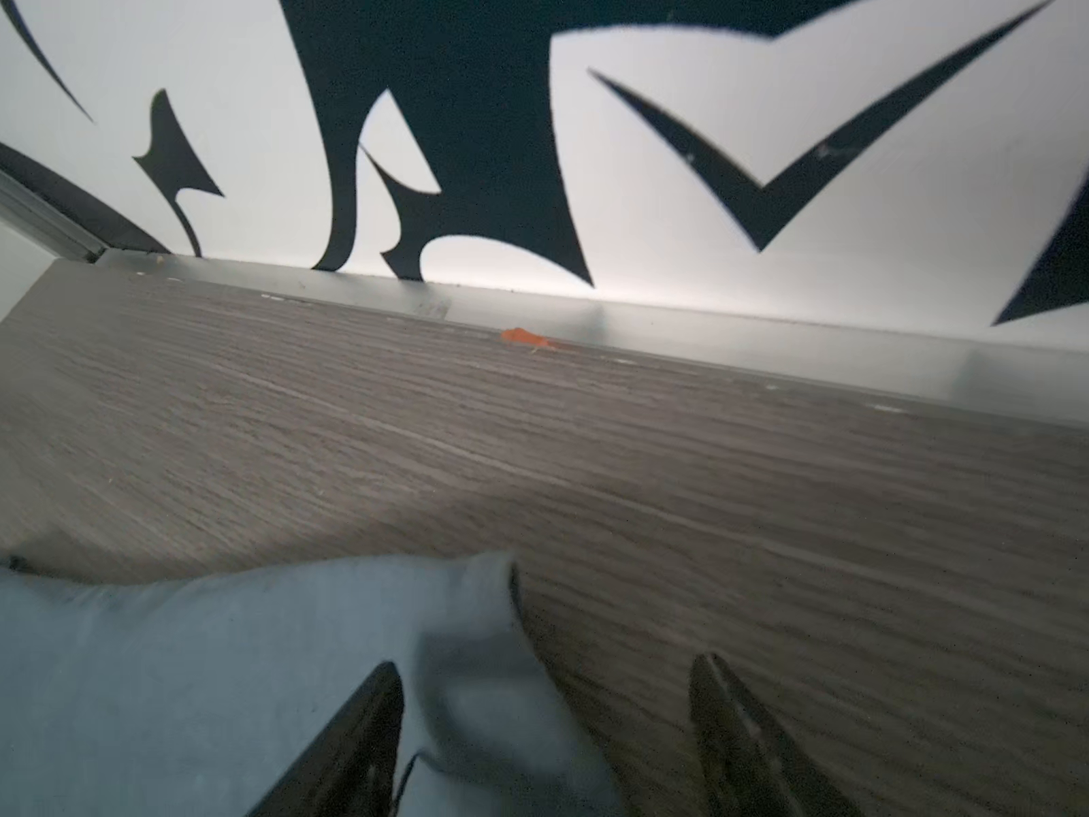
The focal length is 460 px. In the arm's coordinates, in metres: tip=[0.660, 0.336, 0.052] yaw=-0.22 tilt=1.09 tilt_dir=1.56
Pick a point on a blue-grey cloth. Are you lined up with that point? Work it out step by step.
Blue-grey cloth: pixel (148, 699)
Where the gripper would land, going straight down: (575, 682)
Gap right in the image ≈ -0.124 m
Gap up in the image ≈ -0.001 m
Image right, in the arm's axes = (cos(yaw), sin(yaw)) = (cos(-0.22), sin(-0.22)) = (0.976, -0.218)
Image up, in the arm's axes = (-sin(yaw), cos(yaw)) = (0.218, 0.976)
Move = gap right × image right + gap up × image up = -0.124 × (0.976, -0.218) + (-0.001) × (0.218, 0.976) = (-0.121, 0.026) m
Target = tip + move = (0.660, 0.336) + (-0.121, 0.026) = (0.539, 0.362) m
Distance to move = √((-0.121)² + 0.026²) = 0.124 m
Lined up (within 0.02 m)? 0.124 ≥ 0.02, so no
